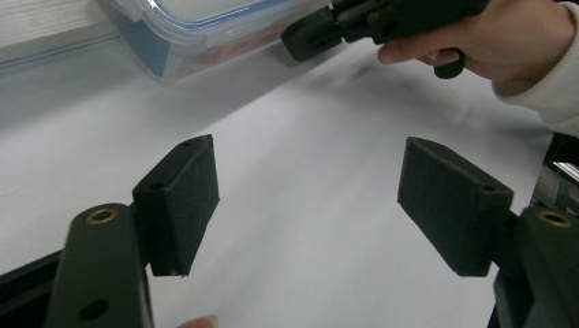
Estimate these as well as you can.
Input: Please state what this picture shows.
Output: The picture shows two dark gripper jaws over a white surface, with a clear plastic container at the top and a person's hand holding a black device at the upper right.
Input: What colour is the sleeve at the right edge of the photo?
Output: The sleeve is white.
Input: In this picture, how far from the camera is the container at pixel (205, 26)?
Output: 16.6 cm.
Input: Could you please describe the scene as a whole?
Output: The view looks down on a white surface between a pair of black gripper jaws, with the space directly between them empty. A transparent container with a blue trim lies near the top edge, partly out of view. Beside it, a hand emerging from a white sleeve holds a black device, and a fingertip is visible at the bottom edge.
